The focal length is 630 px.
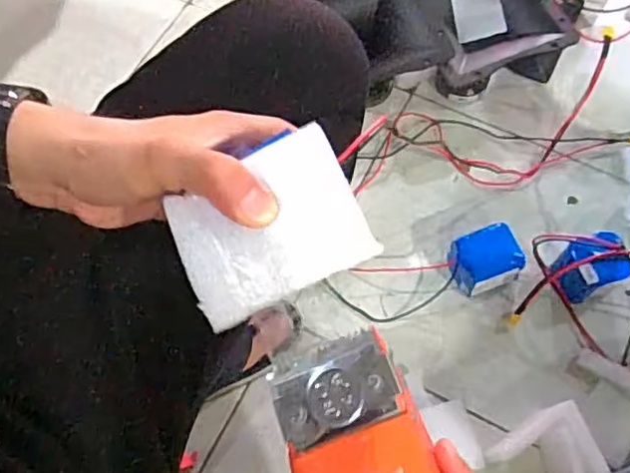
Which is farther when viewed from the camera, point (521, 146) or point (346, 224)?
point (521, 146)

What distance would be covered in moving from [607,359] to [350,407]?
0.60m

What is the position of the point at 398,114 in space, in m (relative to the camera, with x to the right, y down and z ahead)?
(0.126, -0.184, 0.954)

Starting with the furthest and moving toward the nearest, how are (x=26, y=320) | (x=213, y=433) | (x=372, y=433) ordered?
(x=213, y=433) → (x=26, y=320) → (x=372, y=433)

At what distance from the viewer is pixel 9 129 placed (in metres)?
0.31

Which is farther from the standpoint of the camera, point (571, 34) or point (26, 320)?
point (571, 34)

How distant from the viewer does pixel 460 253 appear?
785mm

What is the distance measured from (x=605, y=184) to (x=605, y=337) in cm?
22.1

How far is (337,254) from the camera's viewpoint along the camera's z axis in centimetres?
29.3

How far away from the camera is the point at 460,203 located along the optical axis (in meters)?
0.89

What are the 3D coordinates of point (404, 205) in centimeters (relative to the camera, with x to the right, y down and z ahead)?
(12.5, -4.4, 88.3)

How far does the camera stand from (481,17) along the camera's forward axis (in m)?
0.85

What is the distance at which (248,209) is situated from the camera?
285mm

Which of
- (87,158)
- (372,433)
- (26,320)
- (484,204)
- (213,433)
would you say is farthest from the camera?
(484,204)

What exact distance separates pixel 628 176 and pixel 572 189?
8.1cm

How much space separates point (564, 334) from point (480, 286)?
0.12 meters

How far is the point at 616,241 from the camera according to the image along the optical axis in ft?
2.49

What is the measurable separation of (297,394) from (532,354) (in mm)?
574

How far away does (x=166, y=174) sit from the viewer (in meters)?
0.29

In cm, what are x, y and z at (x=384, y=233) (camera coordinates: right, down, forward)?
(9.6, -0.5, 87.2)

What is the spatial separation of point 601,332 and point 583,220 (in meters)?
0.16

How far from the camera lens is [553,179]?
2.911 feet
